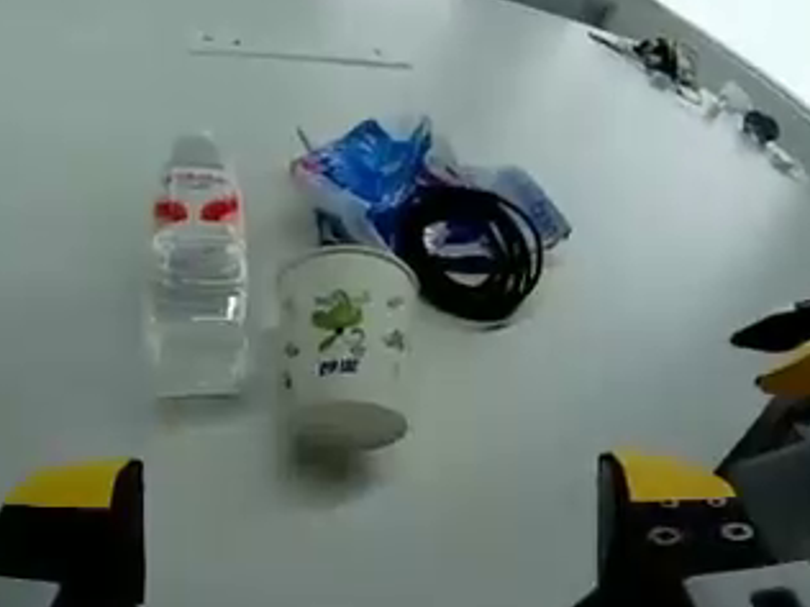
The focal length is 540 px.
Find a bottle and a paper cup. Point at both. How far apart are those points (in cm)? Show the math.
Bottle: at (196, 249), depth ≈ 24.7 cm
Paper cup: at (344, 295), depth ≈ 24.5 cm
Gap in the image plane ≈ 7.4 cm
Depth gap = 24.7 - 24.5 = 0.2 cm
Distance = √(gap in the image plane² + depth gap²) = √(7.4² + 0.2²) = 7.4 cm
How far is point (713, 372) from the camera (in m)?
0.384
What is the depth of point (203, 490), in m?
0.207
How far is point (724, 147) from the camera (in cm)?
104.5
